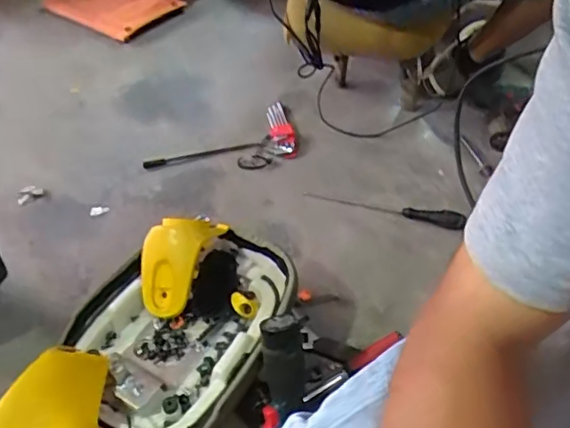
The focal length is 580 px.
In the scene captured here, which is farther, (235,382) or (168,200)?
(168,200)

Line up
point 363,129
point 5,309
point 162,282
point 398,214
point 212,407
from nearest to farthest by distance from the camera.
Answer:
1. point 212,407
2. point 162,282
3. point 5,309
4. point 398,214
5. point 363,129

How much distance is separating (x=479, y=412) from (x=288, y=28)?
3.564ft

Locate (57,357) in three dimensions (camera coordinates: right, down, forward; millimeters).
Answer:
(-278, 175, 708)

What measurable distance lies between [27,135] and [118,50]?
451 millimetres

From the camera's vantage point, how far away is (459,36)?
1306 millimetres

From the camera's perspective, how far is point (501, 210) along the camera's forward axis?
295 mm

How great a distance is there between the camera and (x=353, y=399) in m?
0.373

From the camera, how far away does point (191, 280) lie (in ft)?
2.835

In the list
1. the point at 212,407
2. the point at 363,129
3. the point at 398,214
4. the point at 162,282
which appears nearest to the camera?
the point at 212,407

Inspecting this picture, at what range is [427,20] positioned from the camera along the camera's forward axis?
1112mm

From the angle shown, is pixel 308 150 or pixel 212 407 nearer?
pixel 212 407

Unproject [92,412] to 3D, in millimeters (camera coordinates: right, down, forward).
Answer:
(-235, 241, 704)

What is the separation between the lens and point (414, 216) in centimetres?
107.3

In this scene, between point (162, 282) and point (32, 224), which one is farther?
point (32, 224)

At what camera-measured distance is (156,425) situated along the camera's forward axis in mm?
748

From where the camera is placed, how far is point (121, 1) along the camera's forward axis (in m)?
1.650

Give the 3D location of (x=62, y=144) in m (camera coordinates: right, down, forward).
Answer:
(-0.446, -0.140, 1.161)

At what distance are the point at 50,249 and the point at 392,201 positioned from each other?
654mm

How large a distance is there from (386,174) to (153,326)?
564 mm

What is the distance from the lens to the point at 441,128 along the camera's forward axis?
1.276 m

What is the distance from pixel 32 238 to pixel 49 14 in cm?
81.5

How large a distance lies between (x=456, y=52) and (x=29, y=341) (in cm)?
99.0
